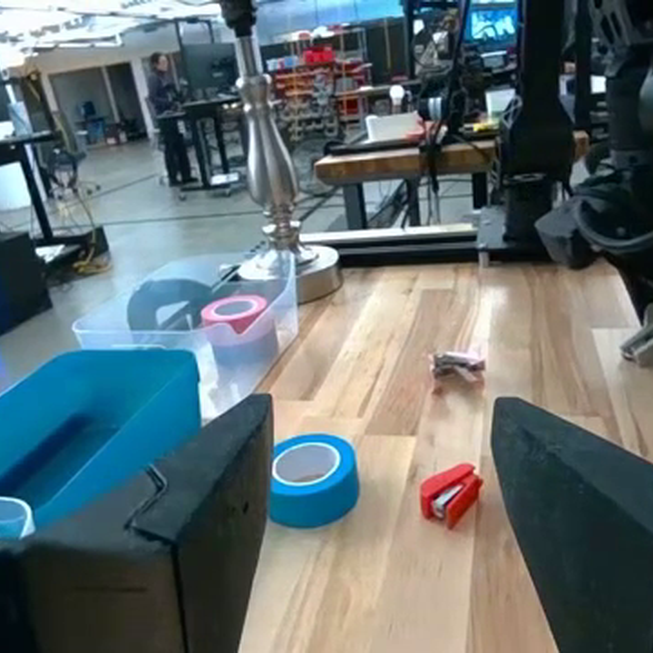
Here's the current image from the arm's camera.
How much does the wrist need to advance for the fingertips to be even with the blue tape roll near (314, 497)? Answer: Approximately 19.6 cm.
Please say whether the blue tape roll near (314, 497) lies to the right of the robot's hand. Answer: Nope
